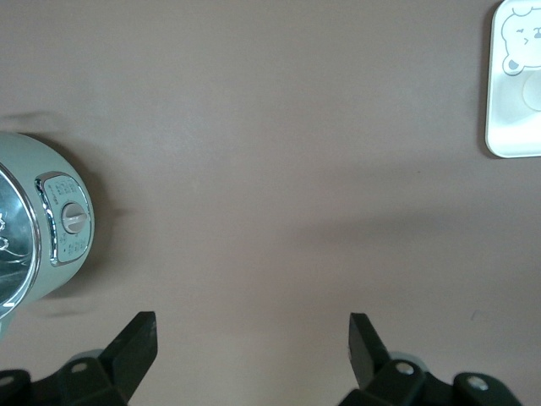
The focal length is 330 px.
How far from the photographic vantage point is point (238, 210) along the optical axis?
0.506 m

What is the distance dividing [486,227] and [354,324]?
1.554 ft

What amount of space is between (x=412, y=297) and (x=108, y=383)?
52.1 cm

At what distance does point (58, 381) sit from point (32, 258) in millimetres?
357

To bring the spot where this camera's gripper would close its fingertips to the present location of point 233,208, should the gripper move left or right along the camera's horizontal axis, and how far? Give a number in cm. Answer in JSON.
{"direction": "left", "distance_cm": 5.0}

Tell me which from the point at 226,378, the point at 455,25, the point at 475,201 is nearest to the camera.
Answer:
the point at 455,25

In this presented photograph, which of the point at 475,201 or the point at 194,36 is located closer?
the point at 194,36

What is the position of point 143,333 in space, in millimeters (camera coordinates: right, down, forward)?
(-54, 53, 136)

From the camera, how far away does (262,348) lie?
545 millimetres

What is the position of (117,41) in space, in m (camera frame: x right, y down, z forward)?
(-0.222, -0.237, 0.465)

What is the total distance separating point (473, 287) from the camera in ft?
1.721

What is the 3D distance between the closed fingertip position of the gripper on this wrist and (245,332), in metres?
0.405

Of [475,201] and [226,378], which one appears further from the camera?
[226,378]

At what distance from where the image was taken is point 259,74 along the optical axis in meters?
0.472

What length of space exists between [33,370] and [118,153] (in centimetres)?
40.4

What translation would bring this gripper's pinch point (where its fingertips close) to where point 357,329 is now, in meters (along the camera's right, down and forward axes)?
(0.045, -0.012, -0.031)

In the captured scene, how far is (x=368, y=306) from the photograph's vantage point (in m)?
0.531

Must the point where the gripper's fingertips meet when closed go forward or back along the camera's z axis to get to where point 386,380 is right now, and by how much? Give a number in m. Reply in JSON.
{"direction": "back", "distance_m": 0.066}

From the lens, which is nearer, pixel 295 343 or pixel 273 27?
pixel 273 27

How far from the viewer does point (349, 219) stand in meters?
0.507

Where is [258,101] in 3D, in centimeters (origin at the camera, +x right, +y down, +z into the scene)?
(-2.2, -15.4, 47.8)

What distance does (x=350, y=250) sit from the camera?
1.691ft

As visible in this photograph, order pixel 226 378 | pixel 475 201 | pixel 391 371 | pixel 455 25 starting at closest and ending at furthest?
pixel 391 371 → pixel 455 25 → pixel 475 201 → pixel 226 378

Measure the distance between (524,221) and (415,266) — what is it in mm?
181

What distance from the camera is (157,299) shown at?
1.744 feet

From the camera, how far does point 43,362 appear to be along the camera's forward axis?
552 millimetres

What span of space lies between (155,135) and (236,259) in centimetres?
22.4
